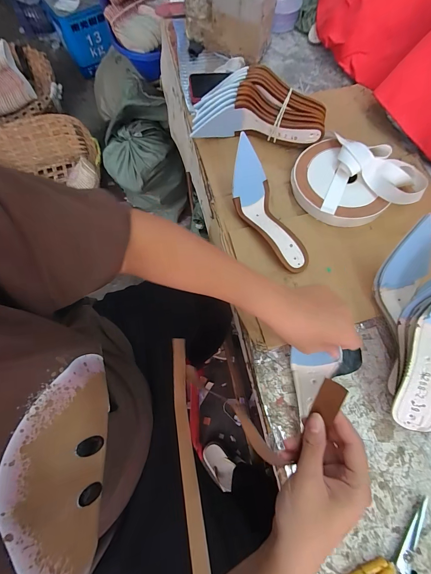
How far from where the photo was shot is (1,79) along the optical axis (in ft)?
5.317

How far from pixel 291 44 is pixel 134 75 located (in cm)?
56.0

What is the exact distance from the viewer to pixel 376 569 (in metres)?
0.315

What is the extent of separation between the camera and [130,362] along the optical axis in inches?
19.69

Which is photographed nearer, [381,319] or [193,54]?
[381,319]

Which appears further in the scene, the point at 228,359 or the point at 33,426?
the point at 228,359

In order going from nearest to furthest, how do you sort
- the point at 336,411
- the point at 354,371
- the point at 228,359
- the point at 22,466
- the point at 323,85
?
1. the point at 22,466
2. the point at 336,411
3. the point at 354,371
4. the point at 323,85
5. the point at 228,359

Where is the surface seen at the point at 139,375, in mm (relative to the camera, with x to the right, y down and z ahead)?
(-137, 162, 493)

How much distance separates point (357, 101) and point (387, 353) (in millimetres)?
545

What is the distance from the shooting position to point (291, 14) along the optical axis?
0.656 m

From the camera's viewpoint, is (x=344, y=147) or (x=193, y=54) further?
(x=193, y=54)

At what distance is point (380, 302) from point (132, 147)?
1030mm

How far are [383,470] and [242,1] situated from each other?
0.875 m

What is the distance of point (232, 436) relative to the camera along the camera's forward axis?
1.013 m

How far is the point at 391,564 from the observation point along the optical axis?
0.319 m

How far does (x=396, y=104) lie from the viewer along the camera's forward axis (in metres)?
0.524

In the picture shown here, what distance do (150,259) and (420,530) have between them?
1.662 feet

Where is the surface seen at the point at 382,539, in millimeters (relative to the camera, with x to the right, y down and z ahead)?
(222, 336, 333)

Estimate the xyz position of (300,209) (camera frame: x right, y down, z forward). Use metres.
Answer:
(0.161, -0.143, 0.499)

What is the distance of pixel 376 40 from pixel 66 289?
2.482 ft

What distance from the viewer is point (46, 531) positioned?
7.76 inches

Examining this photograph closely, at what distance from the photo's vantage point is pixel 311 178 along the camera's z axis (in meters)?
0.495

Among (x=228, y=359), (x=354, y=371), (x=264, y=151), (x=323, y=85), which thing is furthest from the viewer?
(x=228, y=359)
